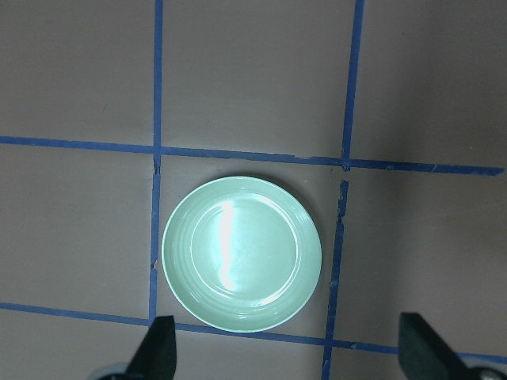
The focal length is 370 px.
Along the viewing direction, how far away is the plate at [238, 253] in inches? A rough figure will do.
19 inches.

left or right of the gripper, the plate?
Left.

